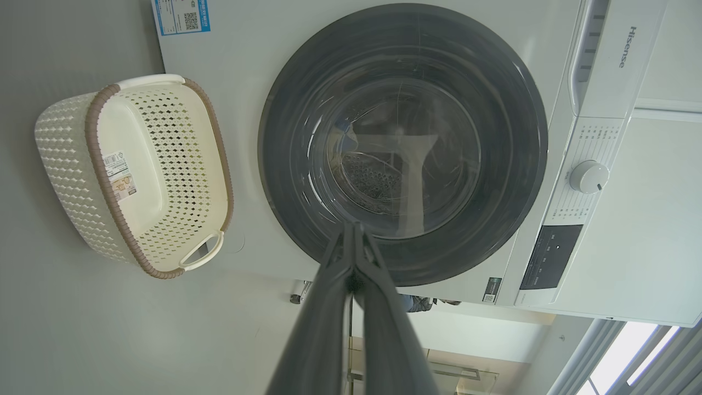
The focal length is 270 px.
Tell me which of the dark control panel @ column 550, row 257 and the white dial @ column 588, row 176 sits nearer to the lens. white dial
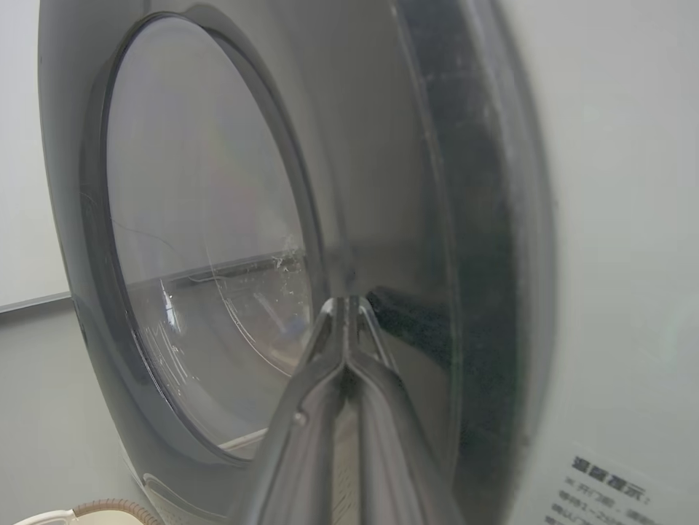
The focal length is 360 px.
Tell me which of the surface at column 3, row 382 and the surface at column 52, row 322 sits nearer to the lens. surface at column 3, row 382
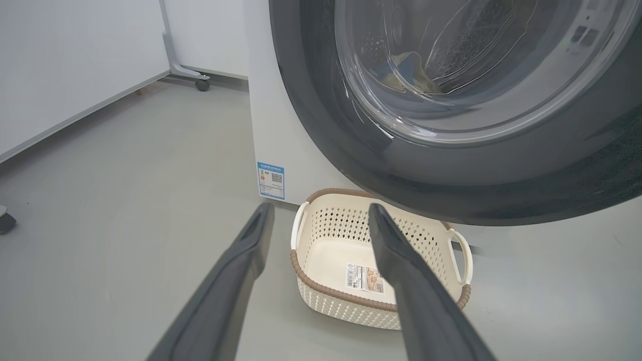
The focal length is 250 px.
Tell me which of the blue sticker @ column 270, row 181 and the surface at column 218, row 137 sits nearer to the lens. blue sticker @ column 270, row 181
